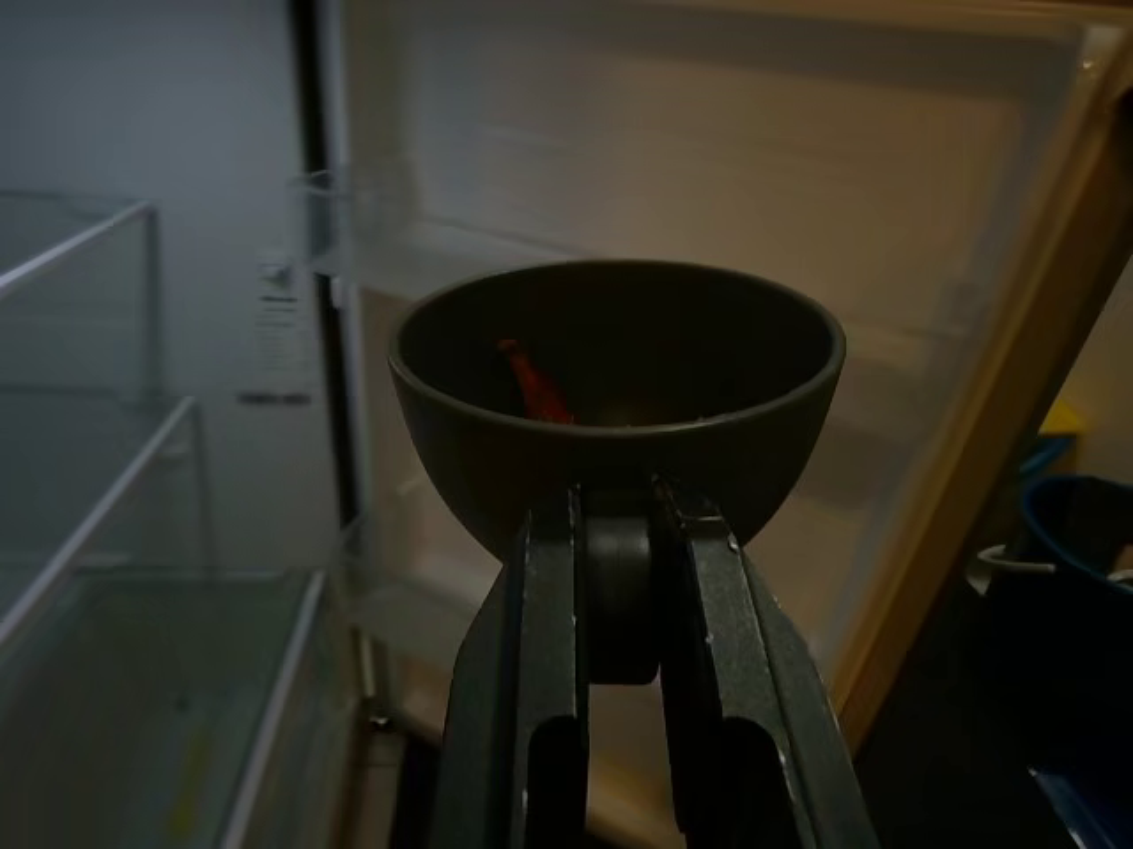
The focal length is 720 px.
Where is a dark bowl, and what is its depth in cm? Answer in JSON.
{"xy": [694, 372], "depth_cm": 18.2}
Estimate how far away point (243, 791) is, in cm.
52.4
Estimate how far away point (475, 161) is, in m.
0.52
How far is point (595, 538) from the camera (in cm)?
9.6
